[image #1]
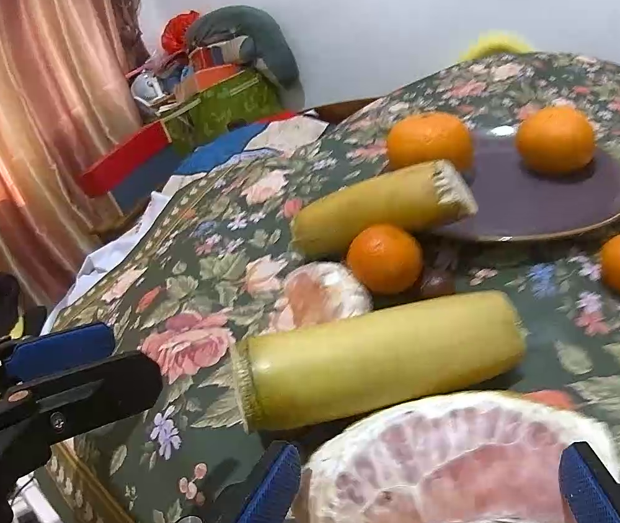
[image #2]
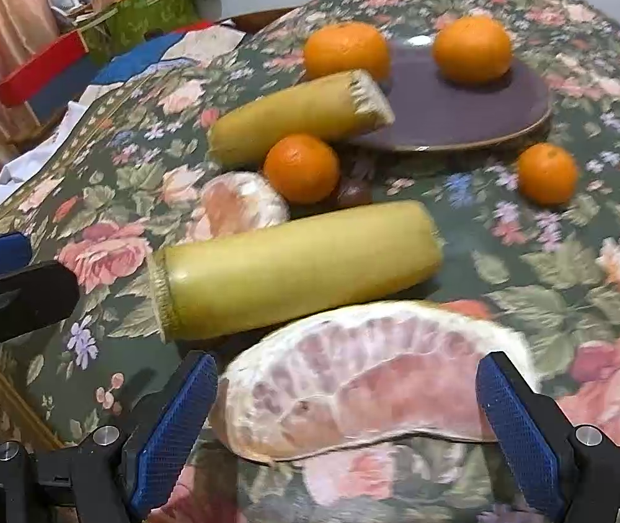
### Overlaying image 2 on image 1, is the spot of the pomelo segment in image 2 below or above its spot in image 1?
above

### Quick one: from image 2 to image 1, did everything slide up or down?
down

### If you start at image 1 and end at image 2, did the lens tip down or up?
down

